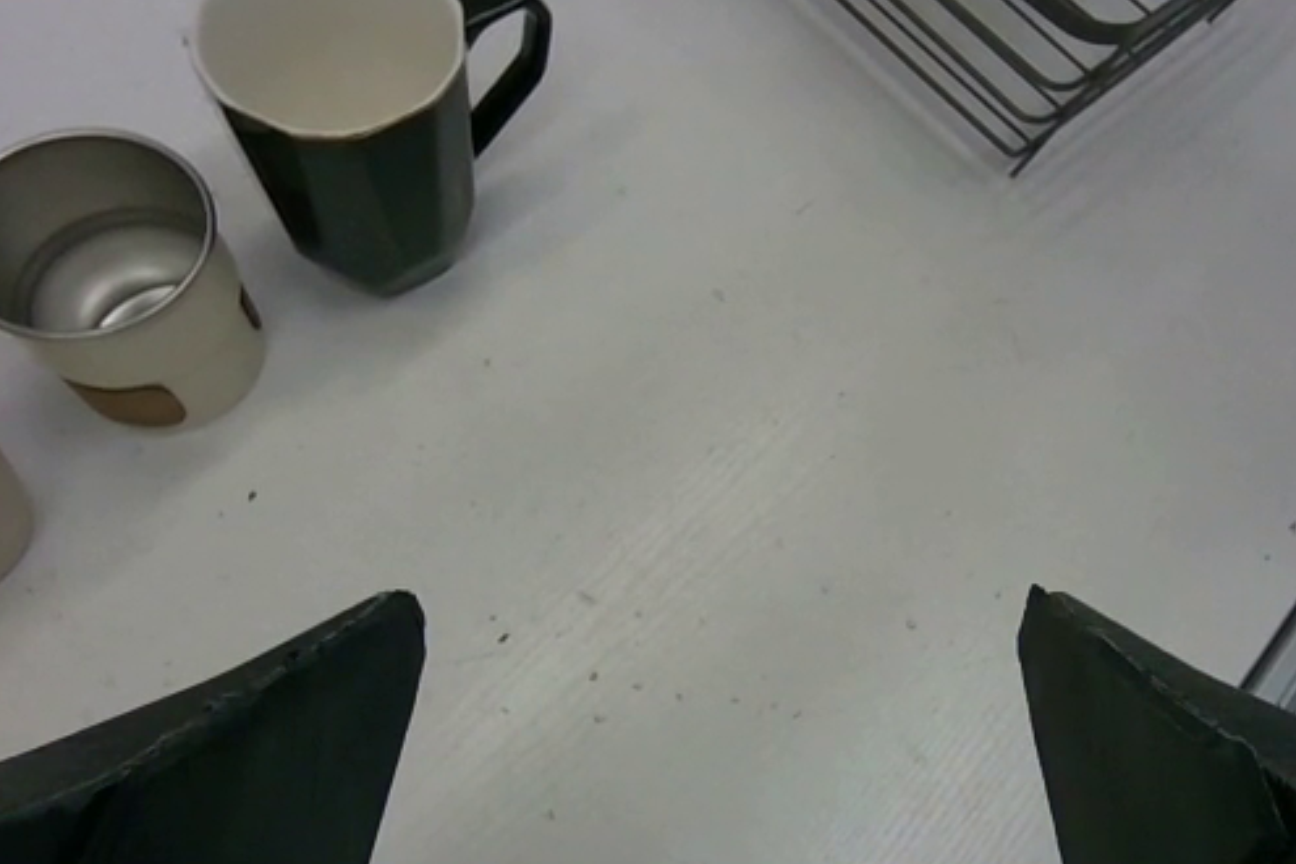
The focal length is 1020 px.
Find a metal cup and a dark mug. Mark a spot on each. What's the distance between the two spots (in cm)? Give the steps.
Metal cup: at (79, 242), depth ≈ 35.4 cm
Dark mug: at (328, 51), depth ≈ 33.8 cm
Gap across the image ≈ 11.2 cm
Depth gap = 35.4 − 33.8 = 1.6 cm
Distance = √(gap across the image² + depth gap²) = √(11.2² + 1.6²) = 11.3 cm
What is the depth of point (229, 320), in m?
0.350
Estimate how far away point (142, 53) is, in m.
0.433
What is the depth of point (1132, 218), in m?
0.493
